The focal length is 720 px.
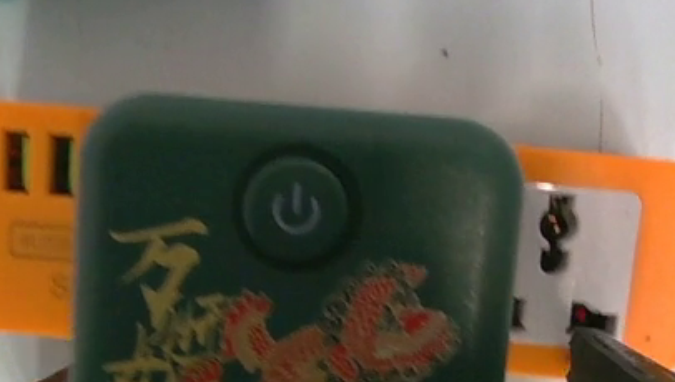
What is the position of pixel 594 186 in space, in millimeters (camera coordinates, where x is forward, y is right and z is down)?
(147, 53, -1)

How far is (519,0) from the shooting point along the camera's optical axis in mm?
178

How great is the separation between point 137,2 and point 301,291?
0.393 feet

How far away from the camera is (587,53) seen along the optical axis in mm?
178

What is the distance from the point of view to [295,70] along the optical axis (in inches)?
7.09

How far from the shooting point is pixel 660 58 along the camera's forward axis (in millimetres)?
177

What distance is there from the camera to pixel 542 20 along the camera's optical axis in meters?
0.18

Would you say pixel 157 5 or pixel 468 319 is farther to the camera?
pixel 157 5

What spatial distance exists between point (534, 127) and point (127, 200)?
0.12 metres

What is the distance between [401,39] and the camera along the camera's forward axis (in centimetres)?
17.9

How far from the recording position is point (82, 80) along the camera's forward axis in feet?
0.60

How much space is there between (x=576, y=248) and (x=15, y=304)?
11.8 centimetres

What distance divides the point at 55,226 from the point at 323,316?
8.6cm

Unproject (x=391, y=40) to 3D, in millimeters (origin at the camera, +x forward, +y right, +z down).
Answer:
(179, 13, -36)

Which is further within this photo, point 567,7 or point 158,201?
point 567,7

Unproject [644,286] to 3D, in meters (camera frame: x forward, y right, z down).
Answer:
(0.147, 0.065, 0.020)

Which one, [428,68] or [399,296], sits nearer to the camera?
[399,296]

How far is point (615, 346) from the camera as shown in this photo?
12.7 centimetres

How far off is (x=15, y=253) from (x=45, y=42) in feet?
0.19

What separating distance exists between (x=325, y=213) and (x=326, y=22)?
104mm

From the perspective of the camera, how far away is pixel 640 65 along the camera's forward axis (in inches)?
6.99
